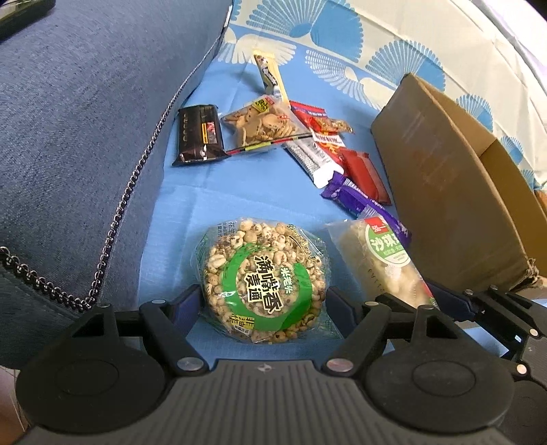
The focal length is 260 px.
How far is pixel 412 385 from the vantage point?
0.151 feet

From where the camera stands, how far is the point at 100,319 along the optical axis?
3.08 inches

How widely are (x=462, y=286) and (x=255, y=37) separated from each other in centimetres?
60.1

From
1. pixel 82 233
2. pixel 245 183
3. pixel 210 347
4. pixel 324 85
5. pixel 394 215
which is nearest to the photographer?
pixel 82 233

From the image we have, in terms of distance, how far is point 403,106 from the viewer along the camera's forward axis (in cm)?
30.8

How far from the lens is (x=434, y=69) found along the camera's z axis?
1.596ft

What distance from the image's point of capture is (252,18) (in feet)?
1.39

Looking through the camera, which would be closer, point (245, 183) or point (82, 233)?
point (82, 233)

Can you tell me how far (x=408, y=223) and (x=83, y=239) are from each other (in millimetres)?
317

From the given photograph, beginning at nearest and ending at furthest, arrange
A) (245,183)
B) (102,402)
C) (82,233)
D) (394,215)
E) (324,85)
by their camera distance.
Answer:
(102,402)
(82,233)
(245,183)
(394,215)
(324,85)

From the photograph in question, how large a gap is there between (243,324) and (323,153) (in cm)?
22.4

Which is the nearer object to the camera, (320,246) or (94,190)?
(94,190)

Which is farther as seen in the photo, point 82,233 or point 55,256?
point 82,233

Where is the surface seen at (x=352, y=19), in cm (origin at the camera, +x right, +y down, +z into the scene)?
(20.2, -49.3, 41.9)

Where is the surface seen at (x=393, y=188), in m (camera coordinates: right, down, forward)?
(0.175, -0.056, 0.318)

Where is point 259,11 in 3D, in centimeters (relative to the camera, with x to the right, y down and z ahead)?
(-1.6, -48.3, 41.0)

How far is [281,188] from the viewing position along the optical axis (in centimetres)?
25.8

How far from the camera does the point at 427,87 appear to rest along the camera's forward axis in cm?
30.6

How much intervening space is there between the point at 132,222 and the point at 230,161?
0.432ft

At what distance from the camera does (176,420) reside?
0.04 m

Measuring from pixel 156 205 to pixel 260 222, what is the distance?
0.10m

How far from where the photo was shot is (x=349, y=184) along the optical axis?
0.26 meters

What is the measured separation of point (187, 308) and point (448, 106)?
0.49m
